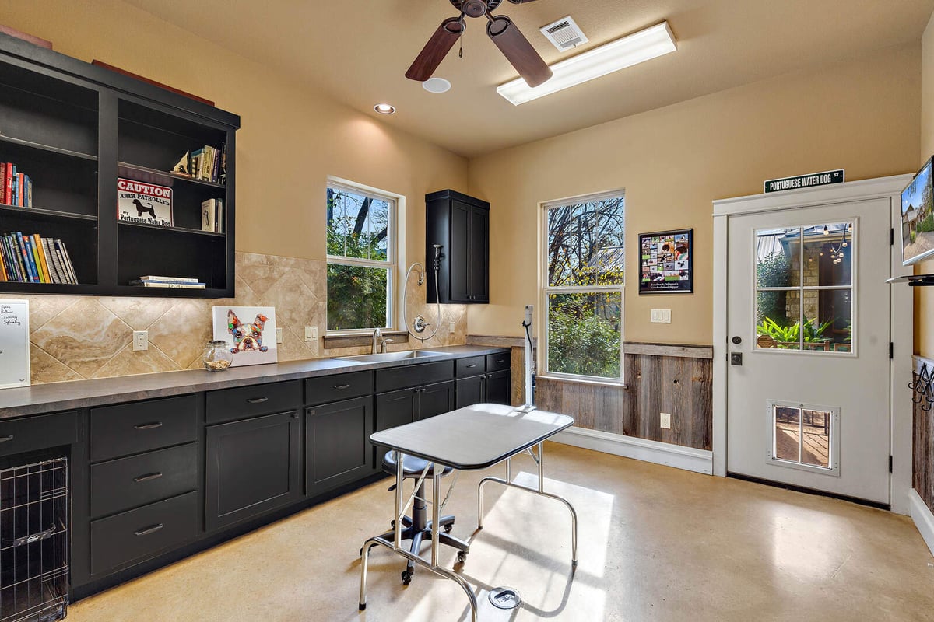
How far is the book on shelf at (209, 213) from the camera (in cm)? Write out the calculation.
Opposite edges: (210, 198), (209, 232)
Real size ≈ 20.8 cm
Size in the image = √((210 − 209)² + (232 − 198)²) = 34 px
Focal length ≈ 440 px
Distance = focal length × real size ÷ size in the image = 440 × 20.8 ÷ 34 = 269.2 cm
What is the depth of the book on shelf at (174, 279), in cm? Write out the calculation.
Opposite edges: (138, 279), (199, 281)
Real size ≈ 34.9 cm
Size in the image = √((199 − 138)² + (281 − 279)²) = 61 px
Distance = focal length × real size ÷ size in the image = 440 × 34.9 ÷ 61 = 251.7 cm
